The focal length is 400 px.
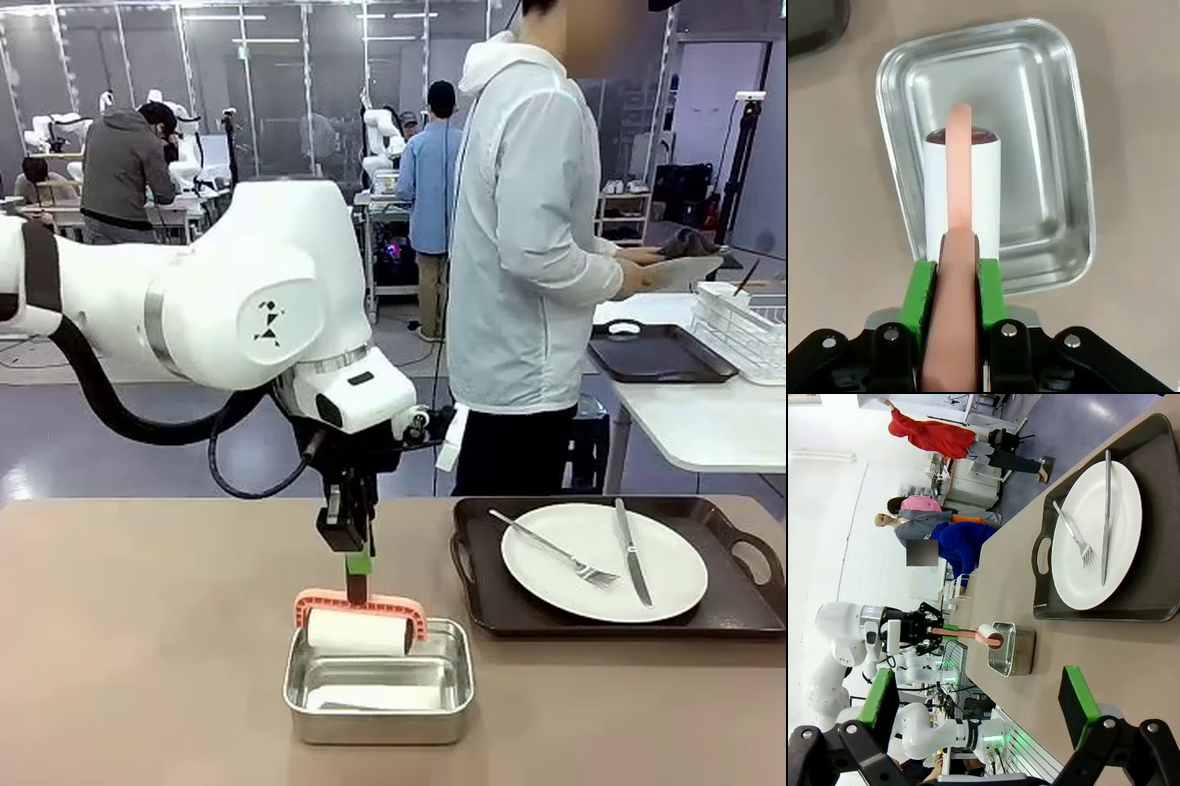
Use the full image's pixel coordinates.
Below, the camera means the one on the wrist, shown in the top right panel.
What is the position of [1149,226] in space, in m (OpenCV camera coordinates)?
(0.147, 0.028, 0.330)

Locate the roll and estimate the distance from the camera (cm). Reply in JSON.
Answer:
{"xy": [986, 193], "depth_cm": 21.0}

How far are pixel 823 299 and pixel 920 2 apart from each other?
0.28m

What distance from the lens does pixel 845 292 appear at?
1.132 ft

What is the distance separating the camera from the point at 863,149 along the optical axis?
30.6 cm

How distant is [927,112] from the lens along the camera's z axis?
0.971 feet

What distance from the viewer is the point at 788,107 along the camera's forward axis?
0.29m

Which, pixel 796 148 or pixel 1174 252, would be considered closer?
pixel 796 148

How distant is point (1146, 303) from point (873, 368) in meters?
0.32

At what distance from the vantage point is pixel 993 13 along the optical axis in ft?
0.91

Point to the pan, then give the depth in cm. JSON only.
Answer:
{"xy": [1038, 128], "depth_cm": 30.3}

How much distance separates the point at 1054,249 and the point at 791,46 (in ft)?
0.87

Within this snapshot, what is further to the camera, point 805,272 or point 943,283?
point 805,272

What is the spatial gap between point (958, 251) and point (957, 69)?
172mm

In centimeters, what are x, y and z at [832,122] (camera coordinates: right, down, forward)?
(-12.2, -5.9, 29.9)

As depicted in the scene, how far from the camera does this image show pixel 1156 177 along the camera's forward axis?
31.7 cm

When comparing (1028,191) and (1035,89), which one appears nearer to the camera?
(1035,89)

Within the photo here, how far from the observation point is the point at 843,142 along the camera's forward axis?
0.30 m

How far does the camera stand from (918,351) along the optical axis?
4.51 inches
